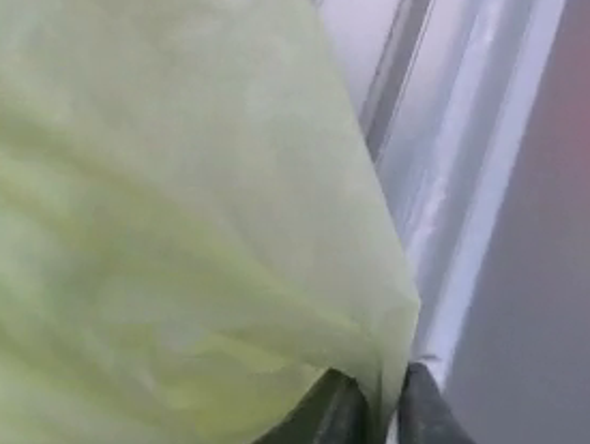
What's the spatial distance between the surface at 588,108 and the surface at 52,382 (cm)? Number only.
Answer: 17.1
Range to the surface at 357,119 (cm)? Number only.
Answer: 22.4
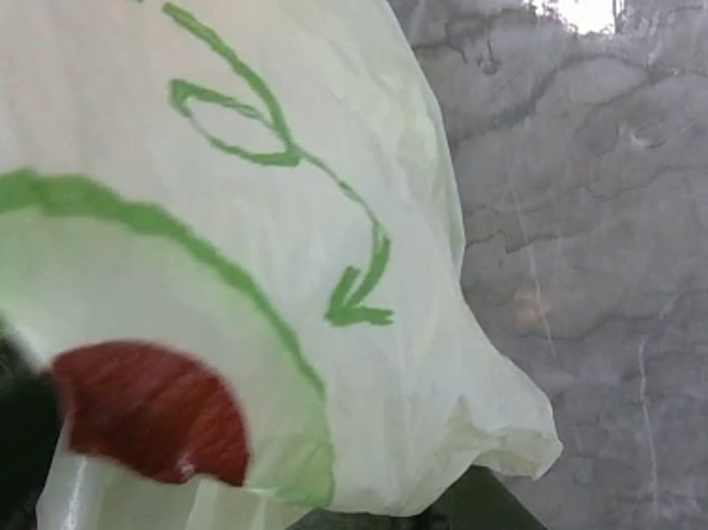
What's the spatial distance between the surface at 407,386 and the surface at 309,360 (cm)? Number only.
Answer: 1.6
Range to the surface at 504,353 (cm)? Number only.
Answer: 15.5
